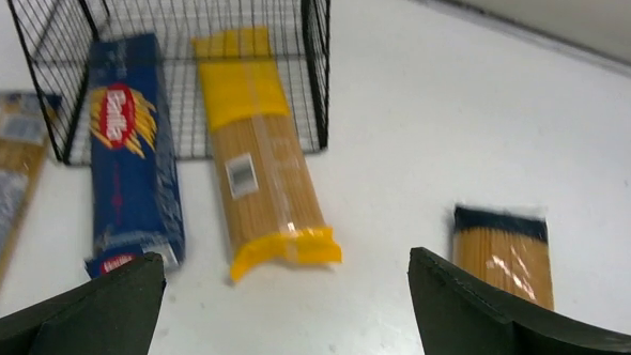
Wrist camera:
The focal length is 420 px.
From the fingertips, the distance to the dark-blue cardboard Barilla spaghetti box at [138, 209] comes to 20.1 centimeters.
